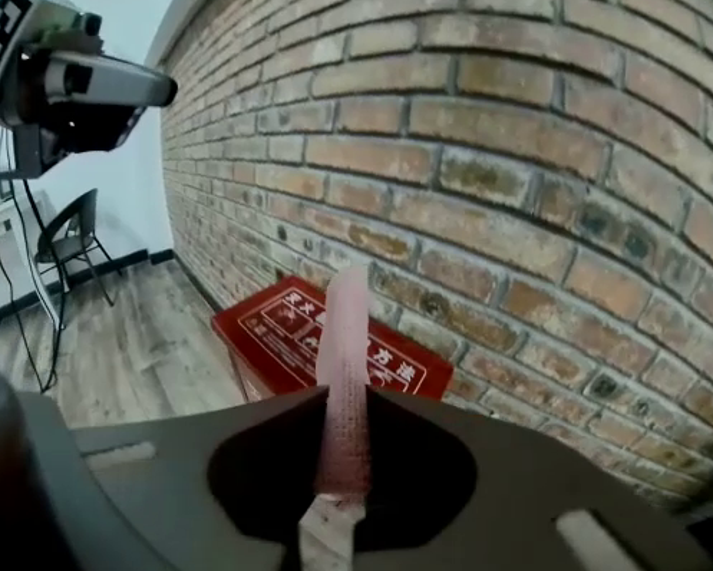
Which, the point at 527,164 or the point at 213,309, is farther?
the point at 213,309

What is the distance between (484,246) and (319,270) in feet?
0.994

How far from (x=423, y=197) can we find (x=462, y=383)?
0.294 metres

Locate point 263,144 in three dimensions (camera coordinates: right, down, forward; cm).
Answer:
(-20.7, -31.5, 40.6)

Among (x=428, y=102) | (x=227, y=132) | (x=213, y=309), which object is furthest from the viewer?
(x=213, y=309)

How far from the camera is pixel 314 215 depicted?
0.389 meters

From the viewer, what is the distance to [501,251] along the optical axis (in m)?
0.230

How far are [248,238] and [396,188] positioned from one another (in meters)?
0.465

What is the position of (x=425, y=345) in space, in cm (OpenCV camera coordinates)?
(11.3, 9.8, 34.0)

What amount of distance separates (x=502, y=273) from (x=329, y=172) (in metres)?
0.301

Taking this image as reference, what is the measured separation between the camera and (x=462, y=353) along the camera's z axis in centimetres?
30.2

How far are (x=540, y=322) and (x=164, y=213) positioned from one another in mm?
2064

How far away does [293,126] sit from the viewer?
34.3cm

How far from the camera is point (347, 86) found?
0.257 metres

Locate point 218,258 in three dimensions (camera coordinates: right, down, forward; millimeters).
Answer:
(-560, -107, 785)

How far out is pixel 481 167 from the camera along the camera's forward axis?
0.210m

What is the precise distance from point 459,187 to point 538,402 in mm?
327

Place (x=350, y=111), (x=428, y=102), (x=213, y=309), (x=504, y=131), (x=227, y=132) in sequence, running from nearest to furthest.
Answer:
(x=504, y=131) < (x=428, y=102) < (x=350, y=111) < (x=227, y=132) < (x=213, y=309)

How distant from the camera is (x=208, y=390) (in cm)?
69.6

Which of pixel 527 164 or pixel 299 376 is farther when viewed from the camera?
pixel 299 376

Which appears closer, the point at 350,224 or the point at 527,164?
the point at 527,164

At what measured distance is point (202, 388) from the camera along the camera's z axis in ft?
2.293

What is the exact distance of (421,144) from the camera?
239 mm
